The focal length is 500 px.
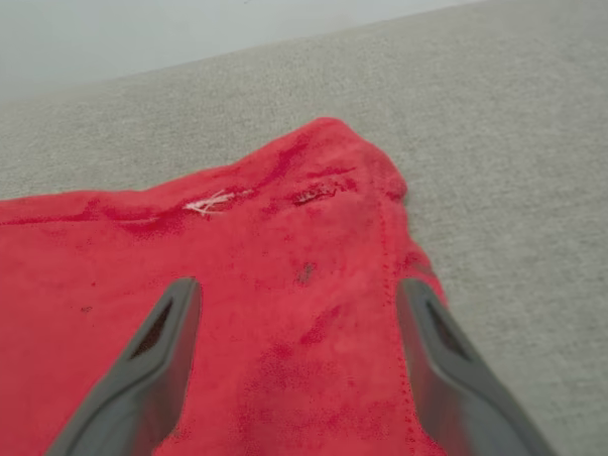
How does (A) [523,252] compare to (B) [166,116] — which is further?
(B) [166,116]

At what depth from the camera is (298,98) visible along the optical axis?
260 millimetres

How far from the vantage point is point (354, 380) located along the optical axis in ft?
0.41

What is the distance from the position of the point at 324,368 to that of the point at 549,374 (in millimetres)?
58

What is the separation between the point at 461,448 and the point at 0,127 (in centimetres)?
34.3

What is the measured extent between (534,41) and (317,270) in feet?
0.66

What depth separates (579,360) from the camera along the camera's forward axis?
0.13m

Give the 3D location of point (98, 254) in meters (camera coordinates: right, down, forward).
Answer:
(-0.077, 0.010, 0.180)

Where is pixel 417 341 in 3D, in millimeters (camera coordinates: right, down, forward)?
(20, 20, 87)

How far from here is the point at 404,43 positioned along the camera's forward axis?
302 mm

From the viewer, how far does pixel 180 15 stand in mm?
506

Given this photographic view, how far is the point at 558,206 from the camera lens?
6.70 inches

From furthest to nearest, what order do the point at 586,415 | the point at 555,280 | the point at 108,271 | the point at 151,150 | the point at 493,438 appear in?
the point at 151,150 > the point at 108,271 > the point at 555,280 > the point at 586,415 > the point at 493,438

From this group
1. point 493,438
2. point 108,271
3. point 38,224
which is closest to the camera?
point 493,438

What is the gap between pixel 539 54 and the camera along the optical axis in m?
0.26

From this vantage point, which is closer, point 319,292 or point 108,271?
point 319,292

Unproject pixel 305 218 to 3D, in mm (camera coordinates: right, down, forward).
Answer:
(0, -3, 167)

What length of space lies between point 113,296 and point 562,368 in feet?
0.45

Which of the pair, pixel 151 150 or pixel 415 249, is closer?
pixel 415 249

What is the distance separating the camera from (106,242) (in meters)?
0.18

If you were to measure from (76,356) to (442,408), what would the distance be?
0.387ft

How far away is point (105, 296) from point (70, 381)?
0.107 ft

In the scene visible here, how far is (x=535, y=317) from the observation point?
0.14m
